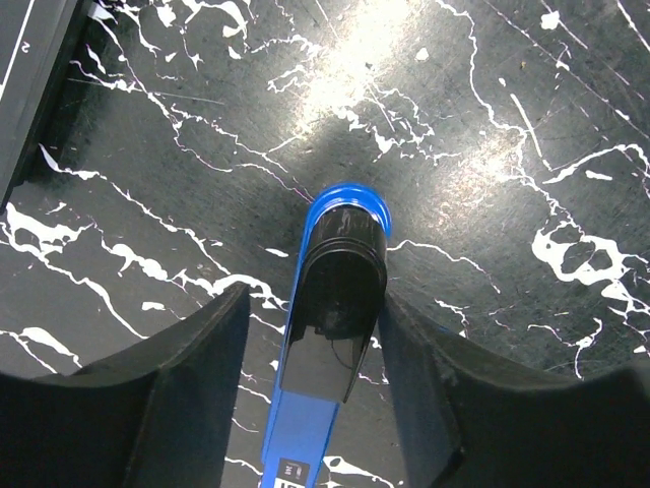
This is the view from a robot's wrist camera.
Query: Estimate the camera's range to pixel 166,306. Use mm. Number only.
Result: 195
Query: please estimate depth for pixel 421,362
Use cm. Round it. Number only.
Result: 9
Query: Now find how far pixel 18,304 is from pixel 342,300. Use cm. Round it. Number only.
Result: 18
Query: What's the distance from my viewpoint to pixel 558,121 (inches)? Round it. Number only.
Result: 6
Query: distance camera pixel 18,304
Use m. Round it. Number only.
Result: 0.20
